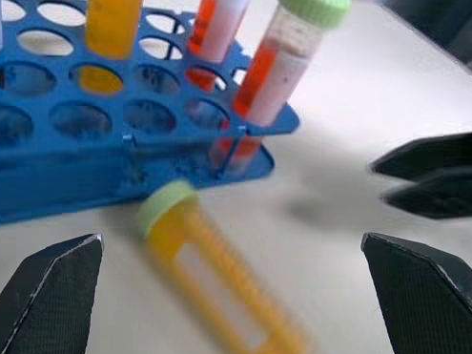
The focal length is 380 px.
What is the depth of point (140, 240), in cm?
19.2
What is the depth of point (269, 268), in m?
0.205
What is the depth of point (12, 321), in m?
0.061
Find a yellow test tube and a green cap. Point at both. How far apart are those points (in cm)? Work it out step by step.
Yellow test tube: pixel (272, 348), depth ~ 17.4 cm
Green cap: pixel (320, 3), depth ~ 17.8 cm
Offset in the image plane ~ 16.4 cm
Depth offset = 17.8 - 17.4 = 0.4 cm
Straight-line distance = sqrt(offset in the image plane**2 + depth offset**2) = sqrt(16.4**2 + 0.4**2) = 16.4 cm
